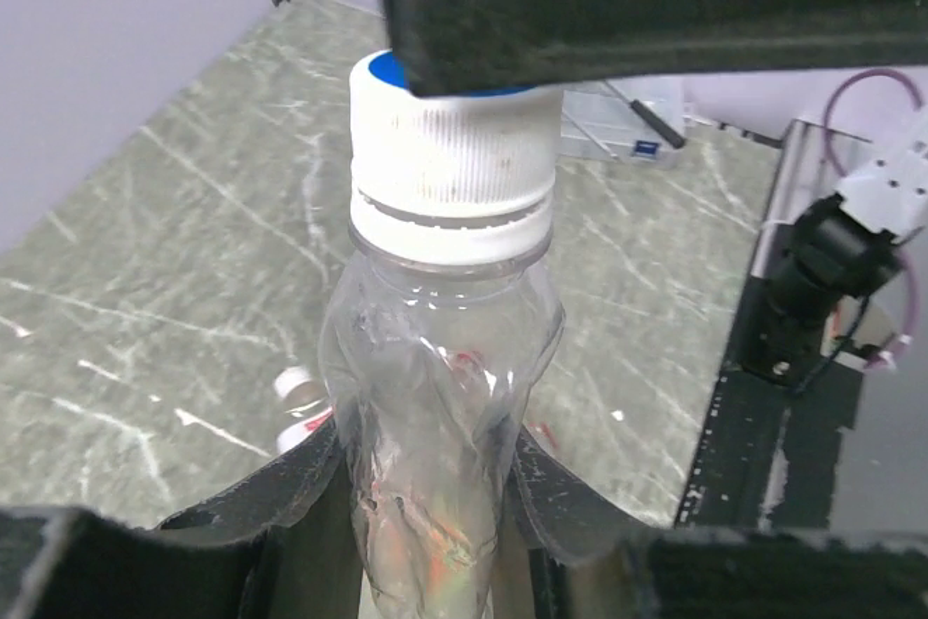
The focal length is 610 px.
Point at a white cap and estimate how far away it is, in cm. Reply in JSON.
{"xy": [457, 153], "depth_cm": 7.4}
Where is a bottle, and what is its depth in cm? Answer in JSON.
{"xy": [440, 333], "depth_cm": 9.3}
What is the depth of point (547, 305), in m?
0.102
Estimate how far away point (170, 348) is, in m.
0.569
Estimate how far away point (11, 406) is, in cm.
53.5
